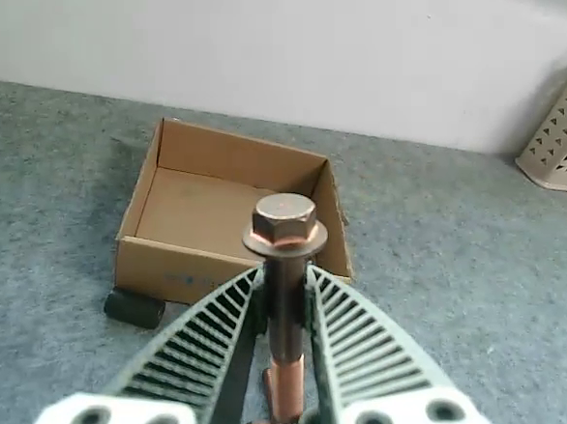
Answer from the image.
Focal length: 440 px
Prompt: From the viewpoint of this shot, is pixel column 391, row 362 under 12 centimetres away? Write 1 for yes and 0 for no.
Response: 1

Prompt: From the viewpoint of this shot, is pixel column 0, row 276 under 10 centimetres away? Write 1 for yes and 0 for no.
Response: 0

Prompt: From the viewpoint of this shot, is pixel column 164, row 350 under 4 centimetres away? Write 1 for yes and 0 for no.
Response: 0

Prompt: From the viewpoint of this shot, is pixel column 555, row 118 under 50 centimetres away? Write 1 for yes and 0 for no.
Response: 0

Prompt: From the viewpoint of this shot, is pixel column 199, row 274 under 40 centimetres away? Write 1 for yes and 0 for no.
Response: 1

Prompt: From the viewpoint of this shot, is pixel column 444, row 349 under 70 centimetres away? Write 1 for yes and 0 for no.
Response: 1

